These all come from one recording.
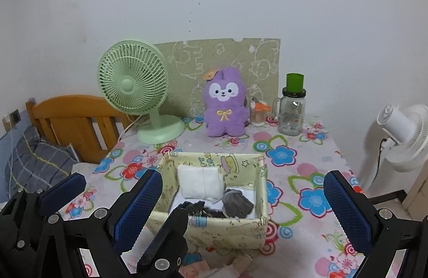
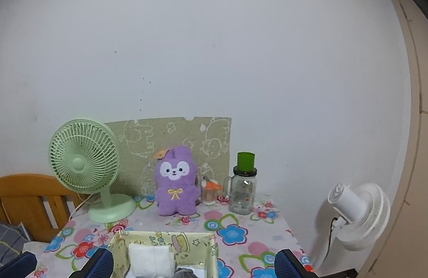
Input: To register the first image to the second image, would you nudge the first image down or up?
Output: down
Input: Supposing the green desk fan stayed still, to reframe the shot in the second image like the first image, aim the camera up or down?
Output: down
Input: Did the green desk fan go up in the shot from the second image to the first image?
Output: yes
